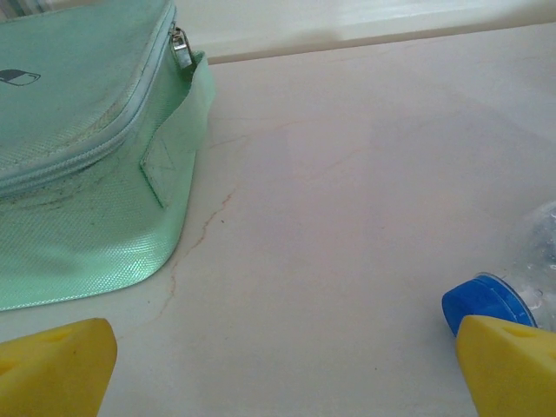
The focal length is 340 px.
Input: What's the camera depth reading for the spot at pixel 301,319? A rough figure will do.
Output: 171 millimetres.
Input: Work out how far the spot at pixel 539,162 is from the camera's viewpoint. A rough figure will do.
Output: 219 millimetres.
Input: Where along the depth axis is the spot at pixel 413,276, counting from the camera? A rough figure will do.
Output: 177 millimetres.
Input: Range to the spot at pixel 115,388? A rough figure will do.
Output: 160 millimetres.
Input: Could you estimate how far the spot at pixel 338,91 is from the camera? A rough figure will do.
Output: 315 millimetres.
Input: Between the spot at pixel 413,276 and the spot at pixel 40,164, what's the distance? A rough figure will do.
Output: 180 millimetres.
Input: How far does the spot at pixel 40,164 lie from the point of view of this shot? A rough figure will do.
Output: 138 millimetres.
